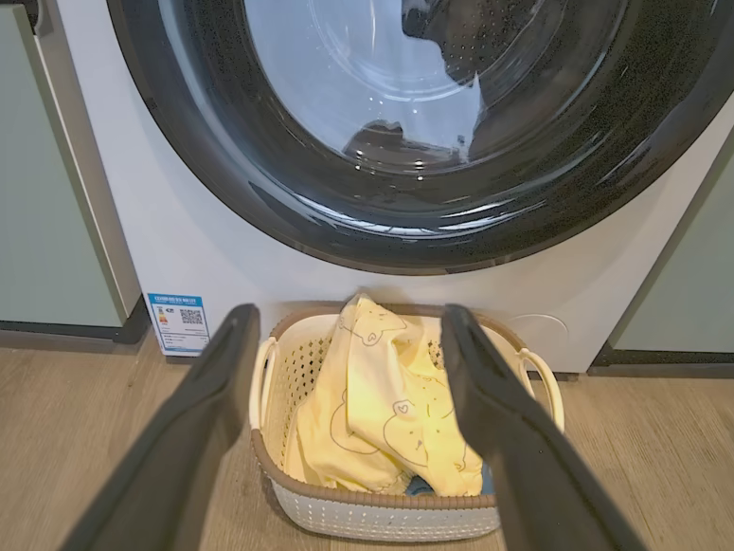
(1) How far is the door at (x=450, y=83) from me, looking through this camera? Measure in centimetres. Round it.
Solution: The camera is 41 cm from the door at (x=450, y=83).
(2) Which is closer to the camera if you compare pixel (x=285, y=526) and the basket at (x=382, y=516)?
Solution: The basket at (x=382, y=516) sits closer.
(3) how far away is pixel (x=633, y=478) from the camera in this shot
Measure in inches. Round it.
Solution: Approximately 24 in.
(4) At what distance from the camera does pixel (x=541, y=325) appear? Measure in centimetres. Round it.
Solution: Around 61 cm.
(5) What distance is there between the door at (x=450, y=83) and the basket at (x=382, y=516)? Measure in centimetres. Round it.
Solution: Roughly 40 cm.
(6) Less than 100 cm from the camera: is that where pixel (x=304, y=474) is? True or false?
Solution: True
